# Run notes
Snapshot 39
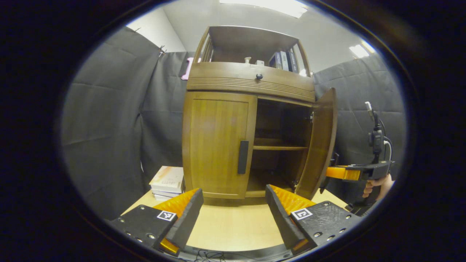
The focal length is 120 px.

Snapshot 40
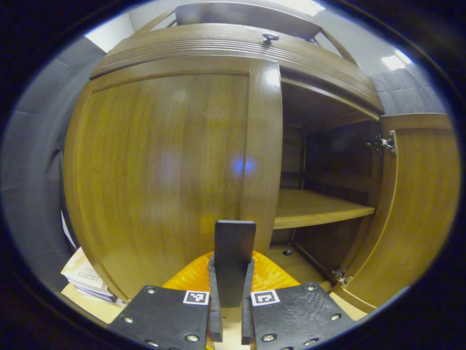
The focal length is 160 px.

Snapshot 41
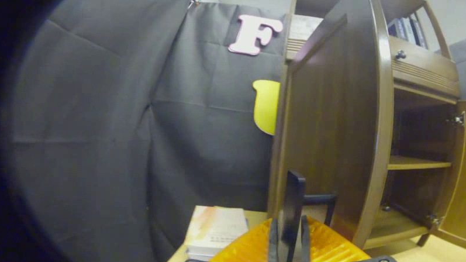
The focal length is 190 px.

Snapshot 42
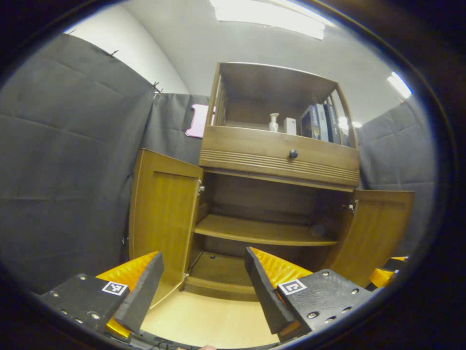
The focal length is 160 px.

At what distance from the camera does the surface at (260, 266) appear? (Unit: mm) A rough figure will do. 102
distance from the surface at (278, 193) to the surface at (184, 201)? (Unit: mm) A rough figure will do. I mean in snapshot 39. 97
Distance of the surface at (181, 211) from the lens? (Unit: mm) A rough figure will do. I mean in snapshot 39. 70
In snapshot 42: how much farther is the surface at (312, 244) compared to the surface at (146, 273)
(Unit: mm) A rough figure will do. 362
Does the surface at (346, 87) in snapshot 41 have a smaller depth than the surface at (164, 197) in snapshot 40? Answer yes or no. no
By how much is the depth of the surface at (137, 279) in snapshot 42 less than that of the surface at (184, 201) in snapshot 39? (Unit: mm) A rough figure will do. 22
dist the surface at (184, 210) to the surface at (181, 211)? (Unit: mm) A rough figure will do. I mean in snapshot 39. 4
